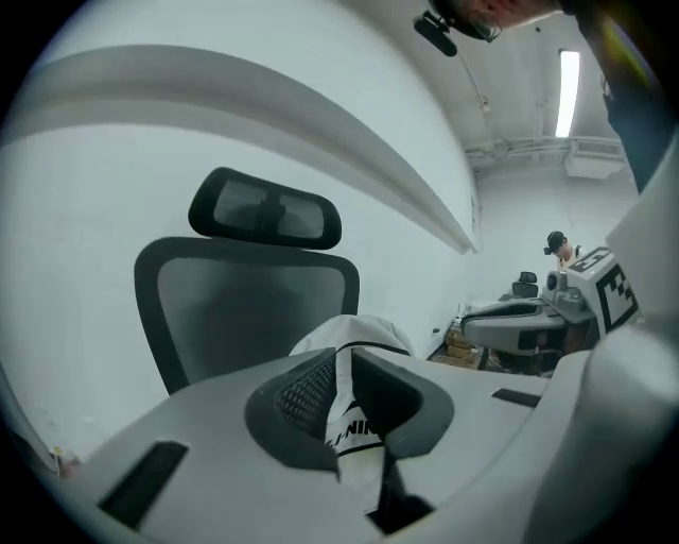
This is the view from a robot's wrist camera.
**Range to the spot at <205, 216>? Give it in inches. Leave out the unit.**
9.4

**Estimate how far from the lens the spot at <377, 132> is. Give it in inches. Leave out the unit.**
17.6

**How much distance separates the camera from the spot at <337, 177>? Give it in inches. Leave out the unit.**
21.6

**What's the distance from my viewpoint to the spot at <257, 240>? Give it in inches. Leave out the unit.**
12.9

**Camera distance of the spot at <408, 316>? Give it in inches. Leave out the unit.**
35.8

